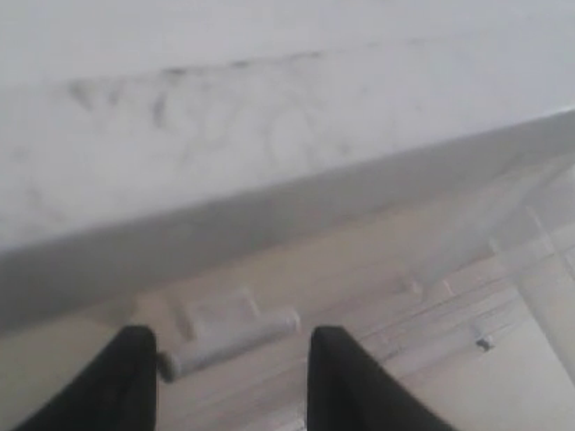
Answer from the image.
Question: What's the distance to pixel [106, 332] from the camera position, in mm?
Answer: 113 mm

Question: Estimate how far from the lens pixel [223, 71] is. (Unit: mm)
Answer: 82 mm

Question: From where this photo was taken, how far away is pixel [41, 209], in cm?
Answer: 6.2 cm

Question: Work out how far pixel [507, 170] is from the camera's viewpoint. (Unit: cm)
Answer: 12.7 cm

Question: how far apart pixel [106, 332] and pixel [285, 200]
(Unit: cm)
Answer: 4.8 cm

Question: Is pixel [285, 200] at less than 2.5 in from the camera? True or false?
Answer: False

